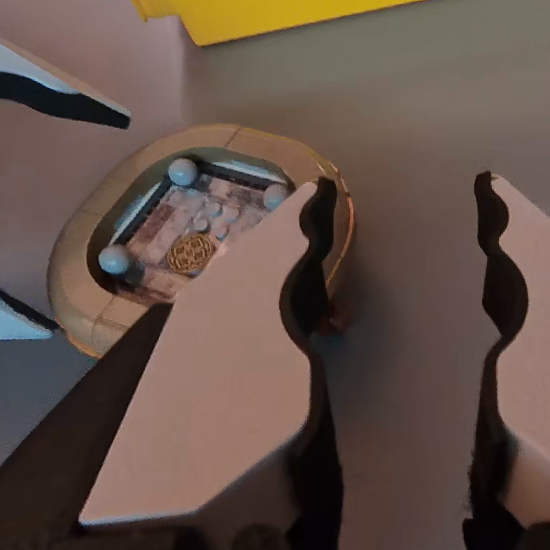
Seen from the camera, which is farther off, pixel (434, 109) or pixel (161, 220)? Answer in a sentence. Answer: Measured from the camera, the farther of pixel (434, 109) and pixel (161, 220) is pixel (434, 109).
From the camera's point of view, which is nearer: the model at (104, 275) or pixel (298, 223)? Answer in a sentence. Answer: The model at (104, 275) and pixel (298, 223) differ in depth, and the closer of them is pixel (298, 223).
Which one's nearer, pixel (441, 338) or pixel (21, 460)? Answer in a sentence. Answer: Depth-wise, of pixel (441, 338) and pixel (21, 460), the nearer is pixel (21, 460).
How far does pixel (100, 338) lie from the point of view of this shot? (in centimeters) Answer in a sentence. Answer: By my estimate, pixel (100, 338) is 19.0 cm from the camera.
What distance is pixel (201, 364) from the camera at? (in centimeters) Answer in a sentence. Answer: The distance from the camera to pixel (201, 364) is 8.8 cm.
Tell me the distance between pixel (441, 338) and pixel (434, 109). (in centimeters) Answer in a sentence. Answer: The actual distance between pixel (441, 338) and pixel (434, 109) is close to 12.5 cm.
how far is it the model at (104, 275) to pixel (21, 460)
(in centimeters) Answer in a sentence. Answer: As the crow flies, the model at (104, 275) to pixel (21, 460) is 13.3 cm.
